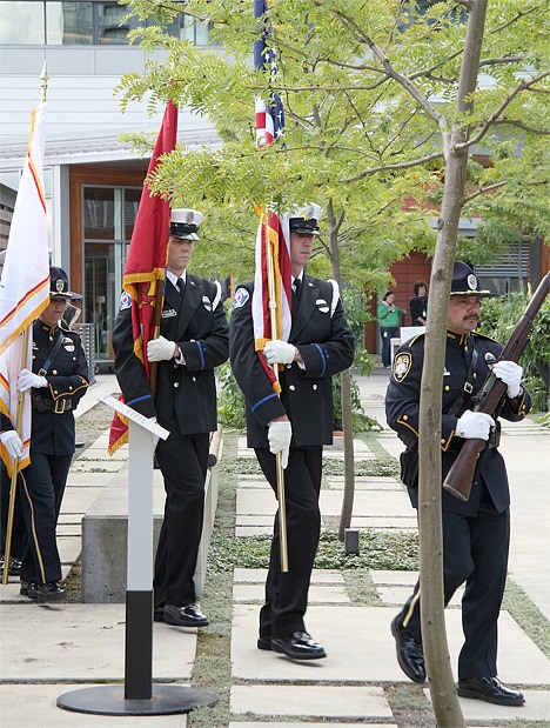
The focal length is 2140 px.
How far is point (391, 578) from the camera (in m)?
12.572
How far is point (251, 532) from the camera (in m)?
14.749
